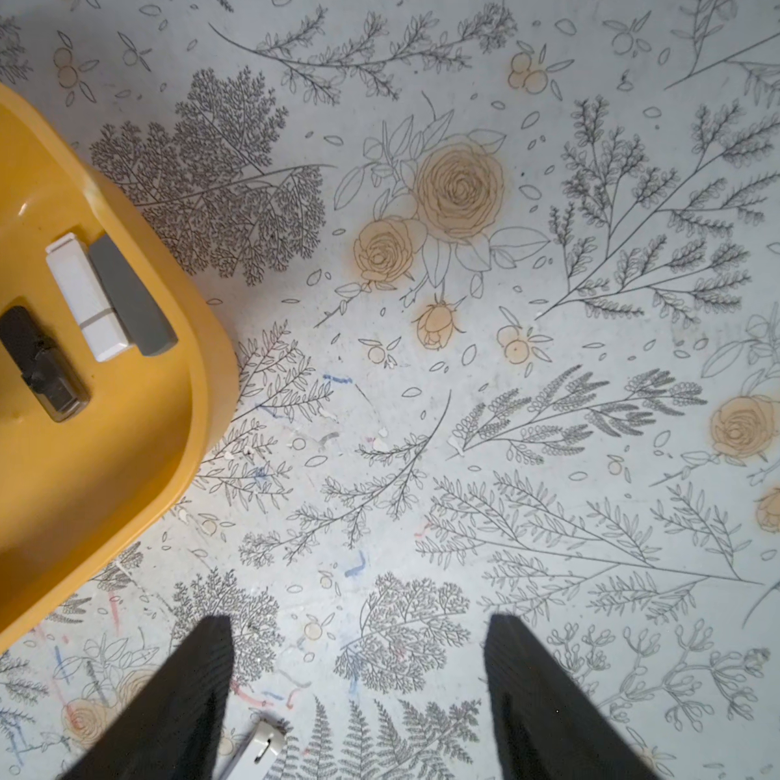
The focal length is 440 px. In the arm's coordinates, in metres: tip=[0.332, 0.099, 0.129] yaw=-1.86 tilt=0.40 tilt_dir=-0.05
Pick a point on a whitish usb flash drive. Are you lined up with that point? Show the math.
Whitish usb flash drive: at (93, 312)
Going straight down, the gripper lands at: (385, 482)
Gap right in the picture ≈ -0.136 m
Gap up in the picture ≈ 0.073 m
Picture right, in the arm's axes = (cos(yaw), sin(yaw)) = (cos(-1.86), sin(-1.86)) = (-0.285, -0.958)
Picture up, in the arm's axes = (-sin(yaw), cos(yaw)) = (0.958, -0.285)
Move = gap right × picture right + gap up × picture up = -0.136 × (-0.285, -0.958) + 0.073 × (0.958, -0.285) = (0.109, 0.109) m
New position = tip + move = (0.332, 0.099) + (0.109, 0.109) = (0.441, 0.208) m
Distance to move = √(0.109² + 0.109²) = 0.154 m
Lined up (within 0.02 m)? 0.154 ≥ 0.02, so no
